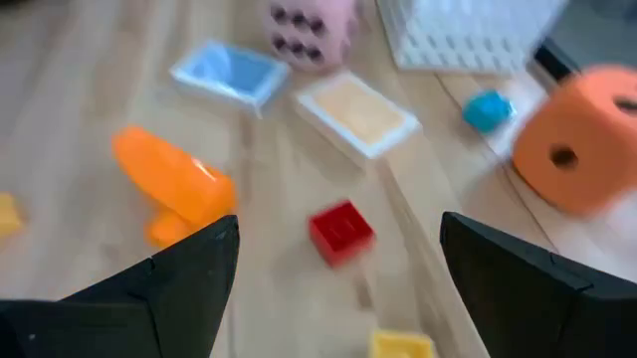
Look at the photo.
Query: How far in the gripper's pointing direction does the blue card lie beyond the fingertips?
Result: 22.2 cm in the pointing direction.
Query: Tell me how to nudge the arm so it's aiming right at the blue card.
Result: Move 9.0 cm to the left and 4.2 cm up to align with the blue card.
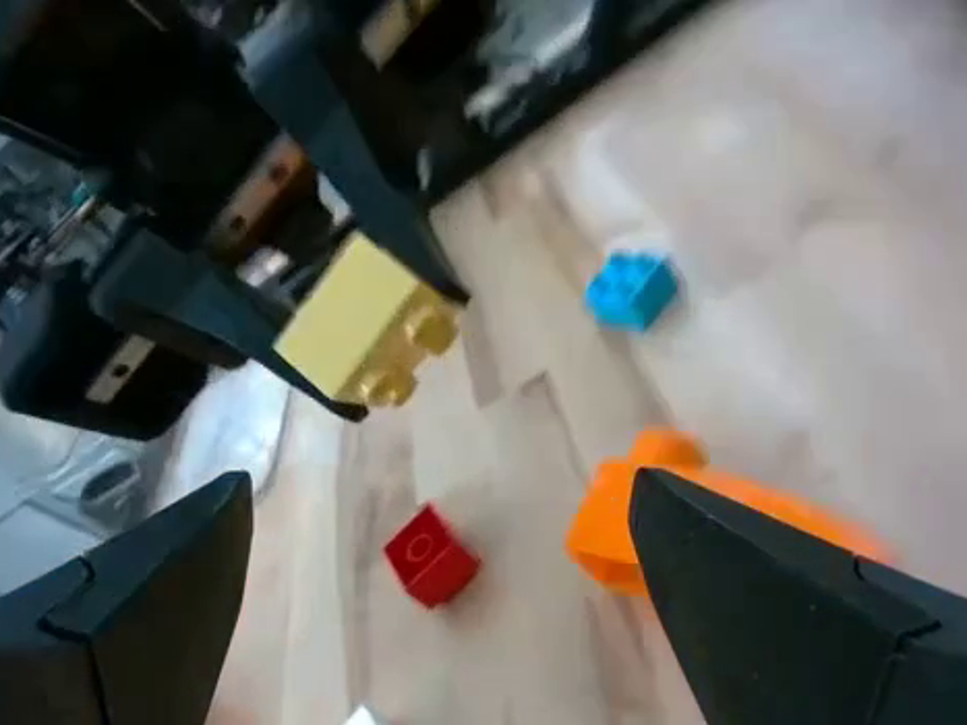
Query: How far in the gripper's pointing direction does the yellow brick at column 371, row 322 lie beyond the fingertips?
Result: 4.2 cm in the pointing direction.
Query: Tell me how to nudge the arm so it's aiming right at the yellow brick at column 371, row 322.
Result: Move 1.3 cm to the left and 1.8 cm up to align with the yellow brick at column 371, row 322.
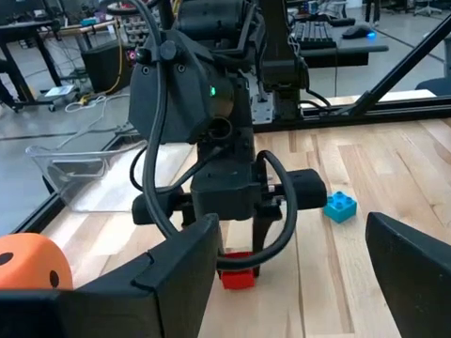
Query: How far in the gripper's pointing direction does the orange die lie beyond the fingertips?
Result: 12.6 cm in the pointing direction.
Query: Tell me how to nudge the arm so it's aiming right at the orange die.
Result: Move 23.1 cm to the left and 11.1 cm down to align with the orange die.
